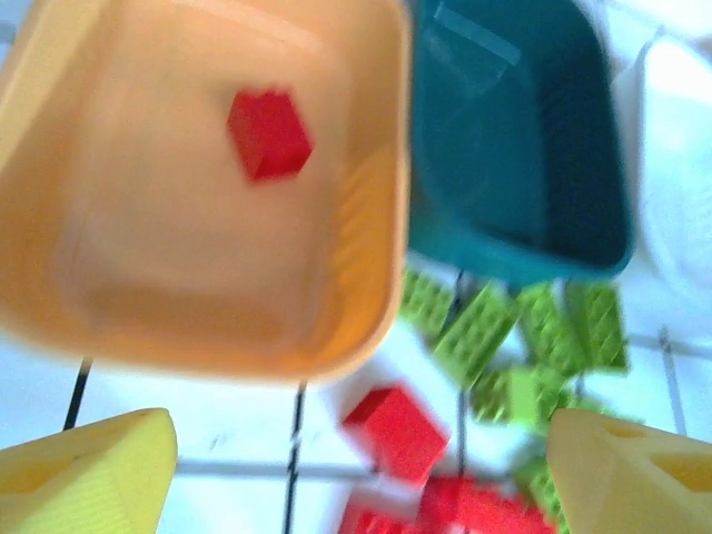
Prompt: Estimate the distance that separates the point at column 644, row 121 and the point at column 63, row 292. Use cm.
Response: 38.0 cm

Prompt: So how much further back is the point at column 552, row 310 than the point at column 111, row 294, then in cm?
Response: 9.4 cm

Prompt: What is the distance between the camera and the point at column 639, row 108 in cm?
Response: 32.6 cm

Prompt: Verify: the point at column 644, row 121 has smaller depth from the camera than the point at column 407, row 406.
Response: no

Prompt: Is the point at column 372, row 205 less than 29 cm from the camera?
Response: yes

Prompt: Estimate the true distance between the point at column 111, row 294 and the point at column 407, row 406. Use cm.
Response: 15.0 cm

